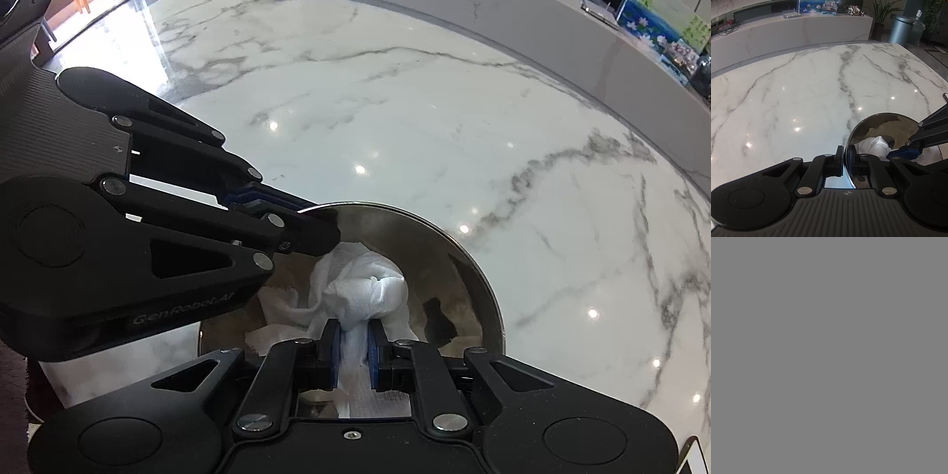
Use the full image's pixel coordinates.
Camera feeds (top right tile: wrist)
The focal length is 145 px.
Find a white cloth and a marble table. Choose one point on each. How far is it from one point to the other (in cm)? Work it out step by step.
White cloth: pixel (873, 145), depth ≈ 17.6 cm
Marble table: pixel (798, 94), depth ≈ 28.3 cm
Gap across the image ≈ 15.6 cm
Depth gap = 28.3 − 17.6 = 10.7 cm
Total distance = √(gap across the image² + depth gap²) = √(15.6² + 10.7²) = 18.9 cm
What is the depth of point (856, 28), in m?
1.351
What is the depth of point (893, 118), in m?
0.190
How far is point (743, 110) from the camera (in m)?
0.233
